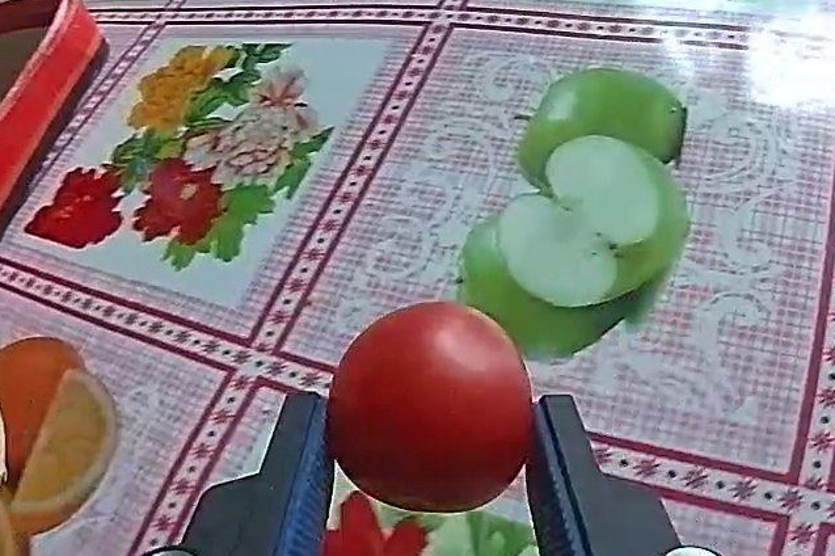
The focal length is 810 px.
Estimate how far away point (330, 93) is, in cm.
23.8
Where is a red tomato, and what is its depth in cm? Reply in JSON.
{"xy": [427, 396], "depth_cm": 10.9}
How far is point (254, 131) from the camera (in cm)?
23.6
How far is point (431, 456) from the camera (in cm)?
10.8
